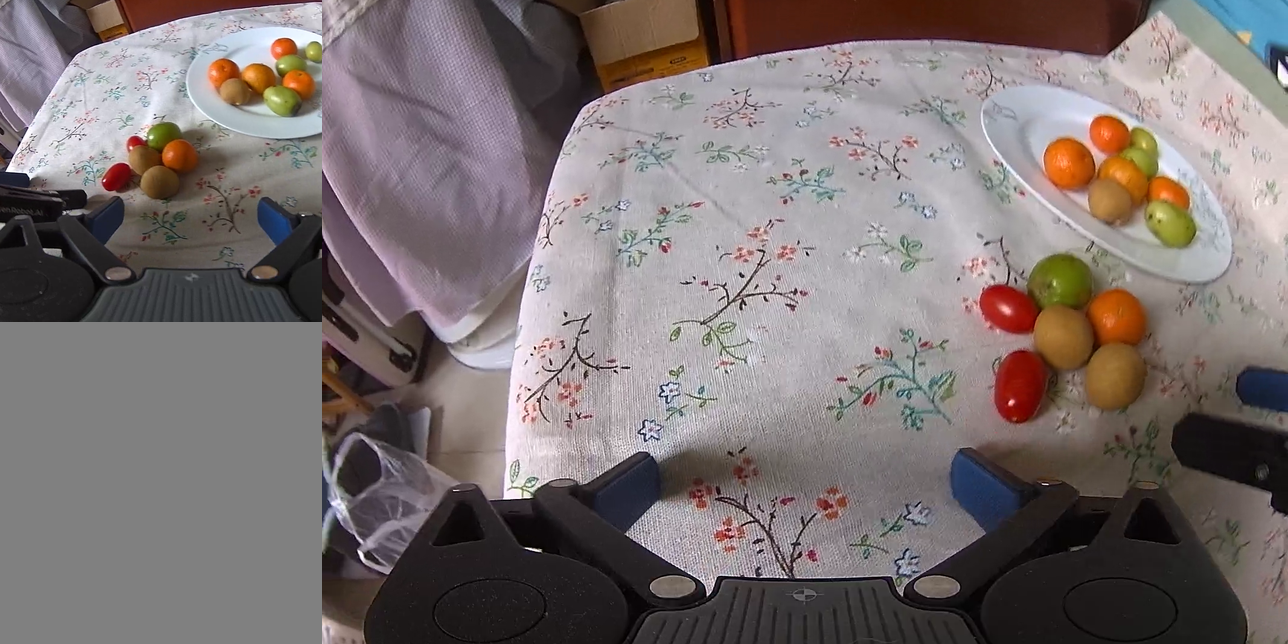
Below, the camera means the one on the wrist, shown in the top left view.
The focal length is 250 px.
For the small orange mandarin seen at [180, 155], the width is 3.1 centimeters.
